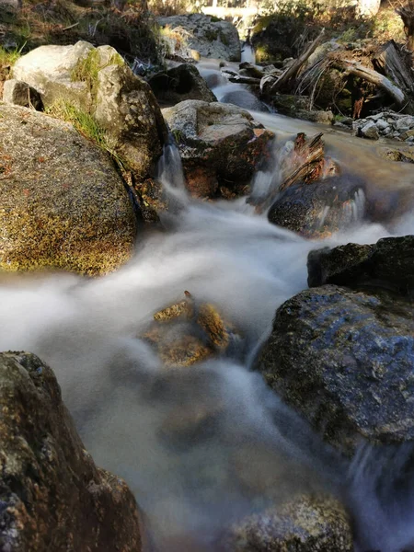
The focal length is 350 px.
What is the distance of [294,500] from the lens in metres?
2.26

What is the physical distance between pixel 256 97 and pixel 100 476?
13089mm

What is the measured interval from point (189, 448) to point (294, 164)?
531 centimetres

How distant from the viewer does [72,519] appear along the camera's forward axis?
4.36ft

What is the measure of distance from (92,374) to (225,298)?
166 centimetres

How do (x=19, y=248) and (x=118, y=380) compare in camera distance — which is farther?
(x=19, y=248)

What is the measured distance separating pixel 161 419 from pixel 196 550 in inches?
35.7

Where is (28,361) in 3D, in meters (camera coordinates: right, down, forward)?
(-0.82, 0.39, 1.62)

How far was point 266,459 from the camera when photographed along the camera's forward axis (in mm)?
2564

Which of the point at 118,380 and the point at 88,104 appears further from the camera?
the point at 88,104

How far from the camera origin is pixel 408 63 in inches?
533

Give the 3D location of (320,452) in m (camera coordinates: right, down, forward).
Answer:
(0.83, 1.28, 2.57)

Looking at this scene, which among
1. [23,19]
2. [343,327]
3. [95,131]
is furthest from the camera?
[23,19]

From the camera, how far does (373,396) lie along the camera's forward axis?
8.20 ft

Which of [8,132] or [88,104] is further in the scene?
[88,104]

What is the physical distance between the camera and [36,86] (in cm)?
520

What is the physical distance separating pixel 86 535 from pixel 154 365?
1858mm

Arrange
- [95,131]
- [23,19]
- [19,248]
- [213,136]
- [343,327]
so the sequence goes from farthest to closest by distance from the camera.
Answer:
1. [23,19]
2. [213,136]
3. [95,131]
4. [19,248]
5. [343,327]

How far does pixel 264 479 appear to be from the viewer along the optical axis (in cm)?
242

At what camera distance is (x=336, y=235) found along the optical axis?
5.63 m

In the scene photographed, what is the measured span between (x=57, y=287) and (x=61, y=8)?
31.8 ft

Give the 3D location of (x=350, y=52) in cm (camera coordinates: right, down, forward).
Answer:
(490, -764, 1207)

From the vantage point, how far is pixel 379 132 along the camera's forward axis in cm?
1038
